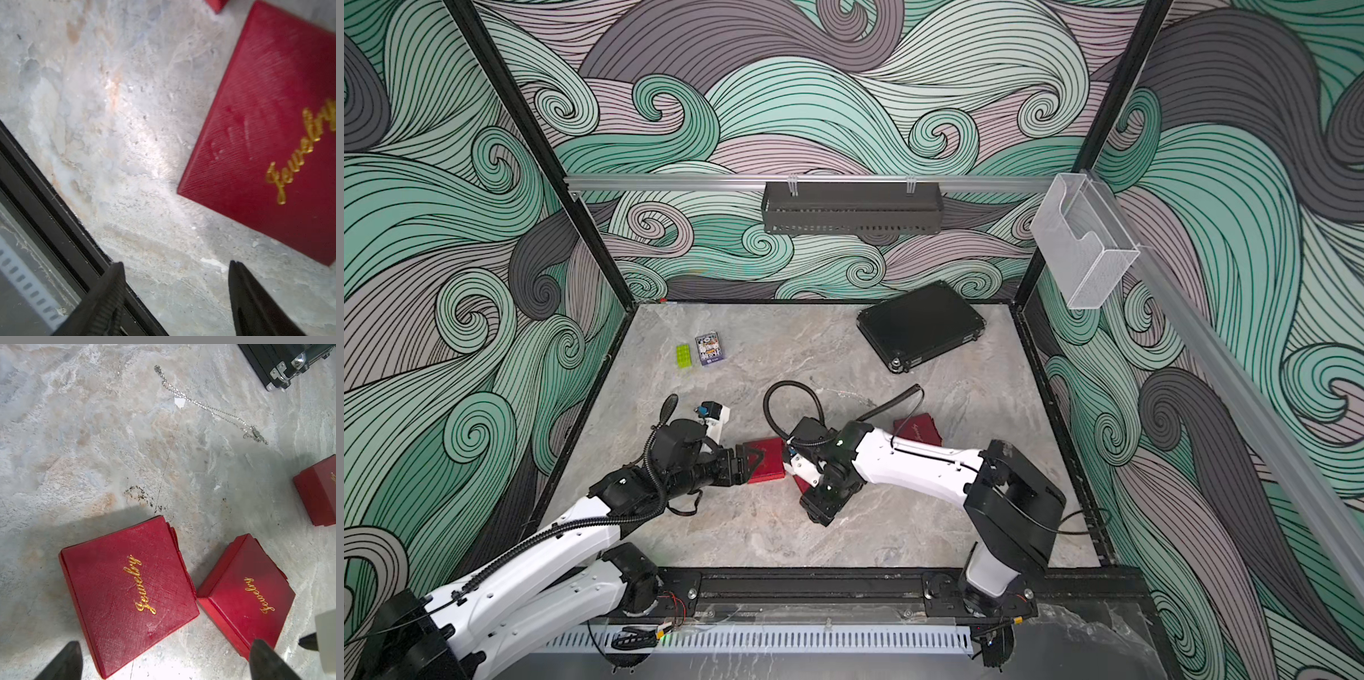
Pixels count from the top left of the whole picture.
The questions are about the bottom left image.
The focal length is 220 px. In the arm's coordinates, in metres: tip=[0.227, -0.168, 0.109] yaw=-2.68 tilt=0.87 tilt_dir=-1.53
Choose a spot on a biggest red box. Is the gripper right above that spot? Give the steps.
Biggest red box: at (127, 594)
Going straight down, the gripper lands at: (122, 627)
Error right in the image ≈ 0.003 m
Error up in the image ≈ 0.021 m
Image right, in the arm's axes = (cos(yaw), sin(yaw)) = (cos(-2.68), sin(-2.68)) = (-0.895, -0.445)
Image up, in the arm's axes = (-sin(yaw), cos(yaw)) = (0.445, -0.895)
Move = error right * image right + error up * image up = 0.003 * (-0.895, -0.445) + 0.021 * (0.445, -0.895) = (0.007, -0.020) m
Goal = tip + move = (0.227, -0.168) + (0.007, -0.020) = (0.234, -0.188) m
Length of the move = sqrt(0.007^2 + (-0.020)^2) = 0.021 m
Lined up (within 0.02 m)? 0.021 >= 0.02, so no
